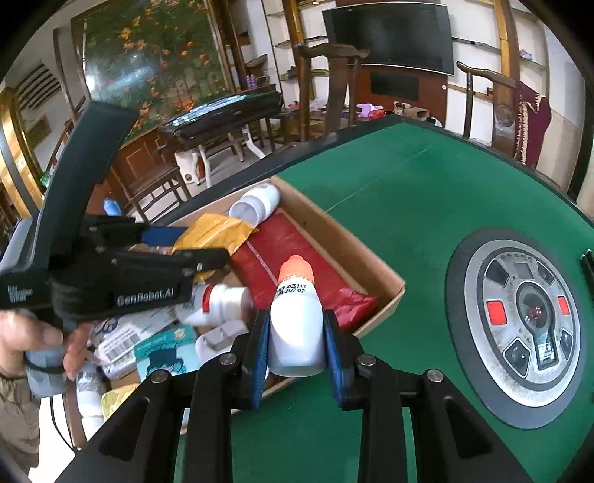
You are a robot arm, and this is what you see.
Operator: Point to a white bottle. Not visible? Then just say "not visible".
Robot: [222, 301]
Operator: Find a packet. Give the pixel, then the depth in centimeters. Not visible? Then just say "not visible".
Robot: [211, 233], 17.9 centimeters
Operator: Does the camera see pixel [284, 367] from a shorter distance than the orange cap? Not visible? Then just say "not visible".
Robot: yes
